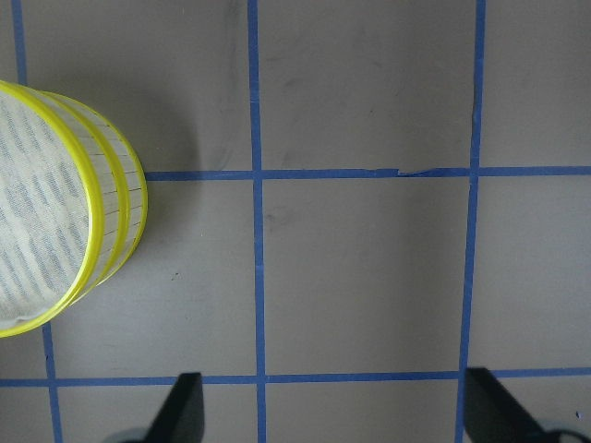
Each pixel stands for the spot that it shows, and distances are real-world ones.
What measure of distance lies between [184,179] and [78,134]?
0.405 ft

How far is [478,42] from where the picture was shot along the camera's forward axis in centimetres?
44.3

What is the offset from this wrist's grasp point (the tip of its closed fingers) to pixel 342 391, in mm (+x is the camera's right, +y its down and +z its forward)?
(38, 144, 343)

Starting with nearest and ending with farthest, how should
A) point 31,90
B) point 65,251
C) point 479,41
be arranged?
point 31,90, point 65,251, point 479,41

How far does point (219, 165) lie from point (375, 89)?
18.4 centimetres

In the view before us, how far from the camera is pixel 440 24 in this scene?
43.9 centimetres

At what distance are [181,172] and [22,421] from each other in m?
0.358

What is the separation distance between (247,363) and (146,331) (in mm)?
122

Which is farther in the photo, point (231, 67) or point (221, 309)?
point (221, 309)

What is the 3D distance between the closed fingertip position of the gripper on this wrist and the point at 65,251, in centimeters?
31.3

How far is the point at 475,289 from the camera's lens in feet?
1.592

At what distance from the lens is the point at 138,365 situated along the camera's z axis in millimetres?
494

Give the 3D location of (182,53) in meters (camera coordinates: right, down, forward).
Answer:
(-0.123, -0.170, 0.440)

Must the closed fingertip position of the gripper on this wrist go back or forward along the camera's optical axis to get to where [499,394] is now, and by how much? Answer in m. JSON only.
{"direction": "back", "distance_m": 0.036}

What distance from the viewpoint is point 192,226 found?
46.9cm

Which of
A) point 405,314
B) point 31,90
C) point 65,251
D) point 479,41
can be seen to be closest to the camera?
point 31,90

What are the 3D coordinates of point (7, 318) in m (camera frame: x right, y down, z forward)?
(-0.264, 0.090, 0.382)

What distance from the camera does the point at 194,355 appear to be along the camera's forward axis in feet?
1.617

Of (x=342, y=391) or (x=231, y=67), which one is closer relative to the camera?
(x=231, y=67)

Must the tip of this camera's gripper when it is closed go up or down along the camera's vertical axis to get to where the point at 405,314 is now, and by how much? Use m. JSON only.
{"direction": "down", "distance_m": 0.050}

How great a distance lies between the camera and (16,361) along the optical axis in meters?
0.491

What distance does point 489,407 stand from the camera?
0.407 feet

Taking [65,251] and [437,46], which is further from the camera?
[437,46]

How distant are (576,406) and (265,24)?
0.568 metres

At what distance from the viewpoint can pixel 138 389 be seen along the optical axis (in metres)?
0.499

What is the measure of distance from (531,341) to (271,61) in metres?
0.432

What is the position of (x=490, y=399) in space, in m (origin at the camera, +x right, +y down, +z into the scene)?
(0.055, 0.052, 0.123)
